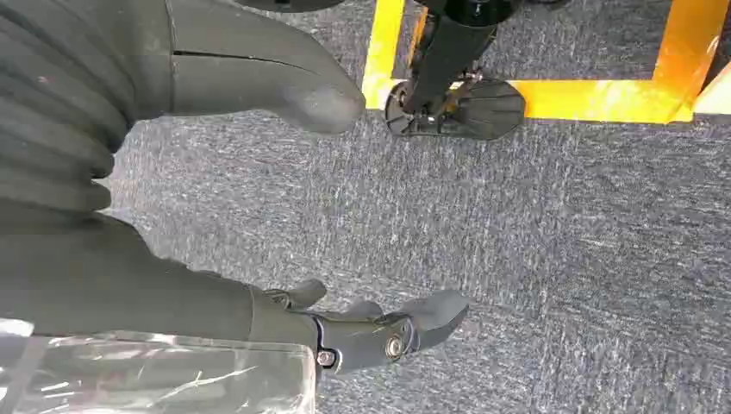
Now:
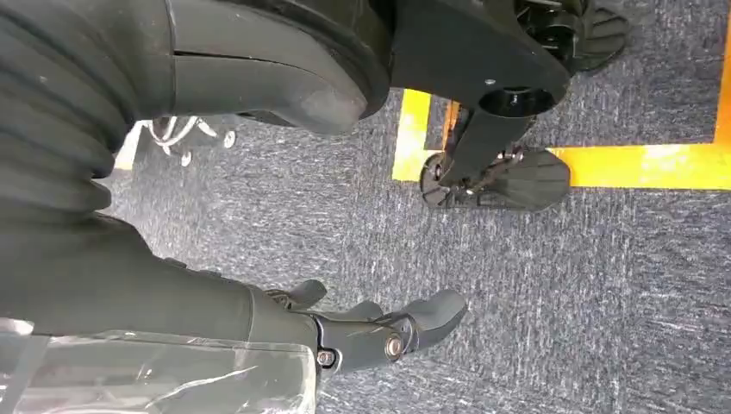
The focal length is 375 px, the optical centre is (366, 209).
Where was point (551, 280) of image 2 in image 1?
[499, 204]
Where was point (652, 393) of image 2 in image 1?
[572, 299]
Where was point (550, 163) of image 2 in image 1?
[508, 94]
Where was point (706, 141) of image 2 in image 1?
[646, 78]
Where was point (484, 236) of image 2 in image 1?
[442, 164]
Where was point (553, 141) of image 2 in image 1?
[513, 74]
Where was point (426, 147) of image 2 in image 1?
[393, 75]
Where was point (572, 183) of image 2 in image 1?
[526, 114]
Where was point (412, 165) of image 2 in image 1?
[378, 93]
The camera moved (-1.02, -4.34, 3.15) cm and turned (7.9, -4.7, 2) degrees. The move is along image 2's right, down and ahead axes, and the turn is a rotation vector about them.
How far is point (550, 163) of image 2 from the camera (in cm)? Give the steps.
Same point in image 1: (508, 94)
Lens distortion: small
With the camera's turn undone = (508, 94) rotated by (-7.9, 4.7, -2) degrees = (536, 140)
Shift in y = 140 − 163 = -23 px
Pixels from centre = 140 − 209 = -69 px
Depth = (focal length × move down − pixels from centre × move ahead) / shift = (375 × (-4.34) − (-69) × 3.15) / (-23) = (-1627.5 − (-217.35)) / (-23) = -1410.15 / (-23) = 61.3 cm
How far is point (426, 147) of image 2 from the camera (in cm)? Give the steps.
Same point in image 1: (393, 75)
Lens distortion: small
With the camera's turn undone = (393, 75) rotated by (-7.9, 4.7, -2) degrees = (419, 129)
Shift in y = 129 − 147 = -18 px
Pixels from centre = 129 − 209 = -80 px
Depth = (focal length × move down − pixels from centre × move ahead) / shift = (375 × (-4.34) − (-80) × 3.15) / (-18) = (-1627.5 − (-252)) / (-18) = -1375.5 / (-18) = 76.4 cm
